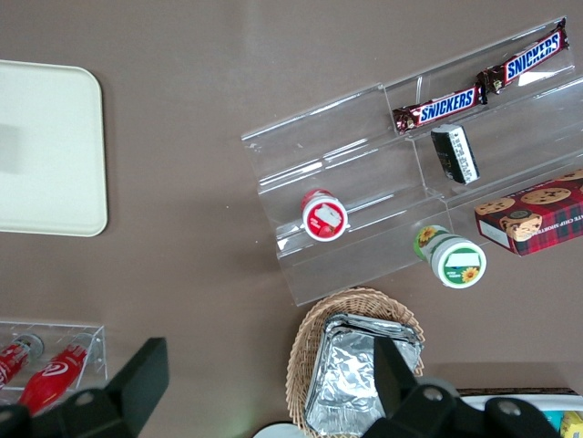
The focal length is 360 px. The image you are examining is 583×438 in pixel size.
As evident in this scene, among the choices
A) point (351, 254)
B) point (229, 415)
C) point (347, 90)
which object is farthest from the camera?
point (229, 415)

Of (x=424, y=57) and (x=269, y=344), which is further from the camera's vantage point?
(x=269, y=344)

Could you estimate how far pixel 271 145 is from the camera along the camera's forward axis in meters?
0.567

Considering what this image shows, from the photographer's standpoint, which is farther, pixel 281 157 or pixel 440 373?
pixel 440 373

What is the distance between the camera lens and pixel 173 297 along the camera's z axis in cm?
63.1

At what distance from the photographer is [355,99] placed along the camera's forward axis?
552mm

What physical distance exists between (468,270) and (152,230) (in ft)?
1.563

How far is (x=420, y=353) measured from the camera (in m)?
0.623

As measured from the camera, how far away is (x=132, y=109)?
554 millimetres

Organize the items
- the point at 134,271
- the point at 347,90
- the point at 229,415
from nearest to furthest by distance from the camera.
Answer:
the point at 347,90 < the point at 134,271 < the point at 229,415

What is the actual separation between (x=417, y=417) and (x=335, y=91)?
1.706ft

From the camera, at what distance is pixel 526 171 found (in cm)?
57.7

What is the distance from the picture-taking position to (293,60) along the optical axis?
54.2cm

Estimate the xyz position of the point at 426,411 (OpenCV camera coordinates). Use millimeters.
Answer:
(34, 50, 94)

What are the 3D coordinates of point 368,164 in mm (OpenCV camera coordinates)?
(114, -83, 579)

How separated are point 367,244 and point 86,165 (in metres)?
0.451

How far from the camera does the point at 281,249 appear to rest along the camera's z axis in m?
0.574

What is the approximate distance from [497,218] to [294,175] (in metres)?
0.291

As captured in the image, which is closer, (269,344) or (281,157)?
(281,157)

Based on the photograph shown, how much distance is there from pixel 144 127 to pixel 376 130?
36.0 cm

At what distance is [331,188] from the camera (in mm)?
586

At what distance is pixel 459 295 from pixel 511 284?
0.092 m

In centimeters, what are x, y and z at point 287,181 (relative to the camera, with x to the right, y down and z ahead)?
(-1.5, -5.6, 57.7)
